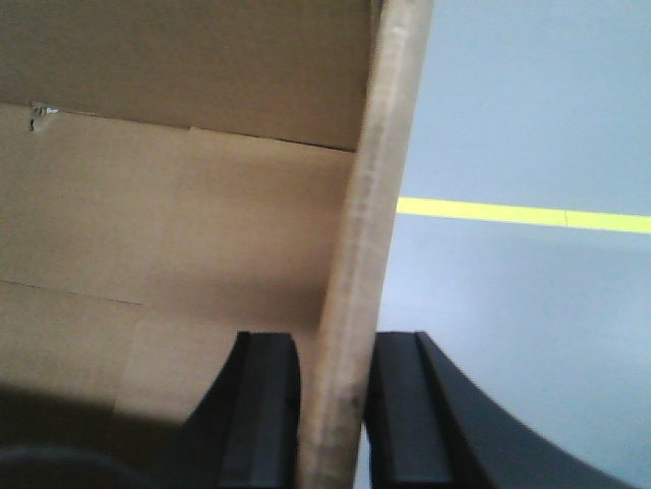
| larger camera distance pixel x=307, y=36 or pixel x=154, y=341 | pixel x=154, y=341 |
| pixel x=158, y=445 depth value (mm) | 294 |
| pixel x=18, y=41 depth (from camera) (mm) | 264 |
| camera depth of pixel x=463, y=470 (mm) | 67 |
| viewer distance to pixel x=405, y=442 (mm) | 75 |
| pixel x=463, y=470 → pixel x=158, y=445 length (mm) | 271 |
| pixel x=310, y=99 observed depth (mm) | 274 |
